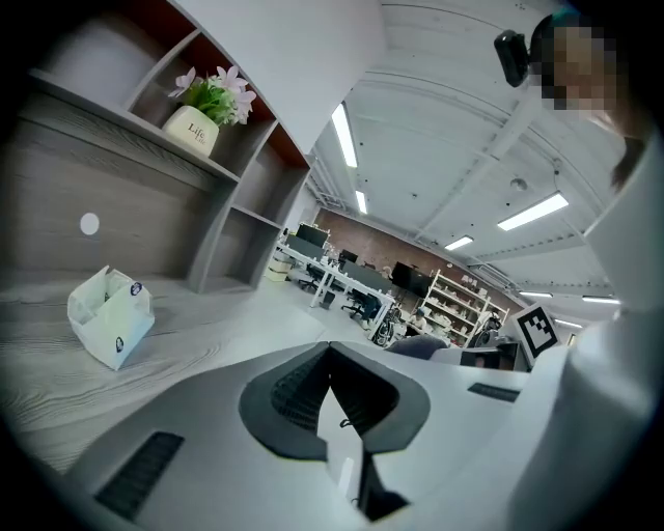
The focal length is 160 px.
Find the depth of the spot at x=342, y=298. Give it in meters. 4.312
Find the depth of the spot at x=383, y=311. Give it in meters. 2.332
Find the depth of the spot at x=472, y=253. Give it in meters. 3.786
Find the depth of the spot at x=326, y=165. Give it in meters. 3.264
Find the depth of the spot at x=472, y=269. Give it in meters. 3.971
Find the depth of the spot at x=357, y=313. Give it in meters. 3.289
